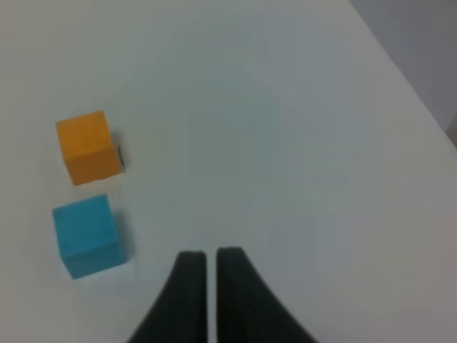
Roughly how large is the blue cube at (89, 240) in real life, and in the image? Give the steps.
Physical size ~ 5.2 cm
Edge pixels: (77, 202), (99, 270)
Size in the image = sqrt((99 - 77)**2 + (270 - 202)**2) = 71 px
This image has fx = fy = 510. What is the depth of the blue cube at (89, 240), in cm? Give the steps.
Distance from the camera = focal length * physical size / size in the image = 510 * 5.2 / 71 = 37.4 cm
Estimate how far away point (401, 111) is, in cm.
46.0
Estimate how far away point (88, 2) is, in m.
0.583
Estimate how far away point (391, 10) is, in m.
0.496
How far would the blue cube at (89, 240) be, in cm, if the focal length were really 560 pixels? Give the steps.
Distance from the camera = focal length * physical size / size in the image = 560 * 5.2 / 71 = 41.0 cm
